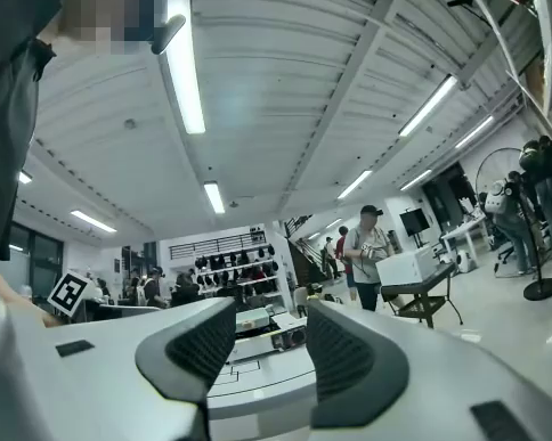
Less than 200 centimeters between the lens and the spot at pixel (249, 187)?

Nope

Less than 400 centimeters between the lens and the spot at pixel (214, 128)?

Yep

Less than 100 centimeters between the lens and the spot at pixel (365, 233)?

Nope

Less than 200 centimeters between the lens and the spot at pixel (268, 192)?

Nope

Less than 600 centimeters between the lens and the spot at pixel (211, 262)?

Yep

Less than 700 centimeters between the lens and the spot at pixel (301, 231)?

Yep

